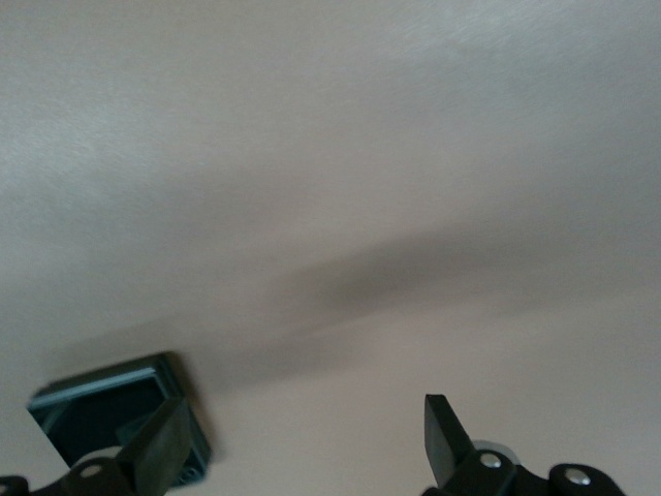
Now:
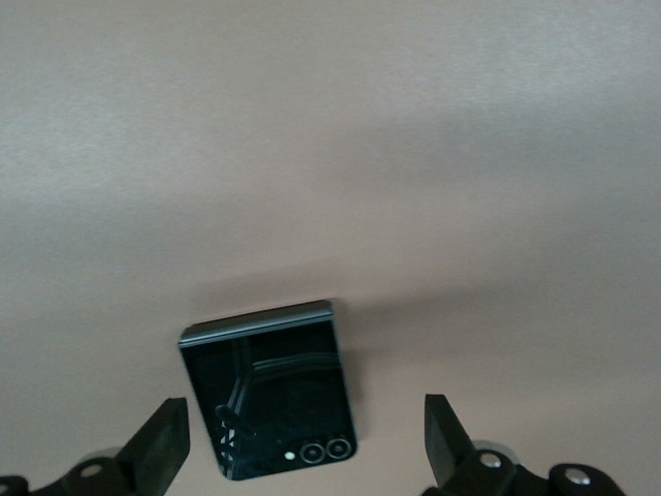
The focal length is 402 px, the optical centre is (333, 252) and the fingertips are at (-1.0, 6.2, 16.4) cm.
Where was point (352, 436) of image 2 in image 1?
[198, 463]
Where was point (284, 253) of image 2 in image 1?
[113, 320]
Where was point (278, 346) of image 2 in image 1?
[115, 402]
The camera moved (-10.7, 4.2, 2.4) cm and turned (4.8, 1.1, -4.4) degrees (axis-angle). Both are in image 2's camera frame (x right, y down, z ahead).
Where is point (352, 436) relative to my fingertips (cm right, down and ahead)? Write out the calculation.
In image 1: (198, 463)
Lens distortion: small
Corrected for the turn = (198, 463) rotated by (-4.8, -1.1, 4.4) degrees = (164, 498)
Shift in x = 164 − 352 = -188 px
Pixels from centre = 164 − 333 = -169 px
Depth = (focal length × move right − pixels from centre × move ahead) ÷ shift = (402 × (-10.7) − (-169) × 2.4) ÷ (-188) = (-4301.4 − (-405.6)) ÷ (-188) = -3895.8 ÷ (-188) = 20.7 cm
Right of the camera = (x − centre x) × depth ÷ focal length = (352 − 333) × 20.7 ÷ 402 = 1.0 cm
Down from the camera = (y − centre y) × depth ÷ focal length = (436 − 252) × 20.7 ÷ 402 = 9.5 cm
From the fingertips = (right, down, depth) − fingertips = (1.0, 9.5, 20.7) − (-1.0, 6.2, 16.4) = (2.0, 3.3, 4.3) cm
Is that point where the fingertips would close? no
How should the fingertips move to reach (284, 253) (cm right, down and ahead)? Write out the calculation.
In image 1: (113, 320)
Lens distortion: small
Corrected for the turn = (113, 320) rotated by (-4.8, -1.1, 4.4) degrees = (93, 338)
Shift in x = 93 − 284 = -191 px
Pixels from centre = 93 − 333 = -240 px
Depth = (focal length × move right − pixels from centre × move ahead) ÷ shift = (402 × (-10.7) − (-240) × 2.4) ÷ (-191) = (-4301.4 − (-576)) ÷ (-191) = -3725.4 ÷ (-191) = 19.5 cm
Right of the camera = (x − centre x) × depth ÷ focal length = (284 − 333) × 19.5 ÷ 402 = -2.4 cm
Down from the camera = (y − centre y) × depth ÷ focal length = (253 − 252) × 19.5 ÷ 402 = 0.0 cm
From the fingertips = (right, down, depth) − fingertips = (-2.4, 0.0, 19.5) − (-1.0, 6.2, 16.4) = (-1.4, -6.2, 3.1) cm
Is that point where the fingertips would close? no
